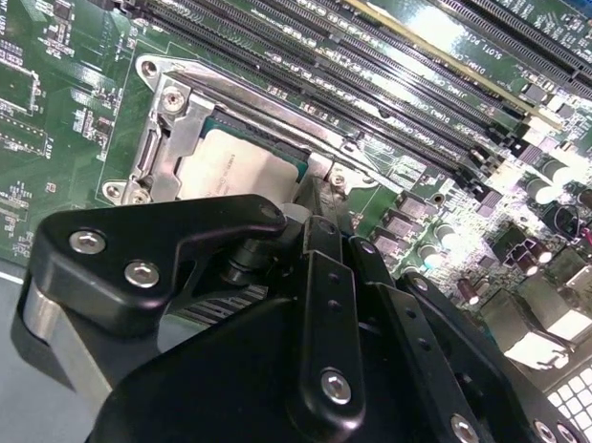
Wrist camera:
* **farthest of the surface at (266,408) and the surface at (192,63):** The surface at (192,63).
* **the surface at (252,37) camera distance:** 13.2 cm.
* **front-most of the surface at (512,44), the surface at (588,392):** The surface at (512,44).
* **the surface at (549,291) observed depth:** 17.0 cm.
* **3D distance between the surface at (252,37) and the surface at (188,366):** 11.2 cm.
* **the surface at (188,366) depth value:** 6.3 cm.
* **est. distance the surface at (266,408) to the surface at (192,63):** 12.1 cm.
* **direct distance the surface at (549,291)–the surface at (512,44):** 11.0 cm.
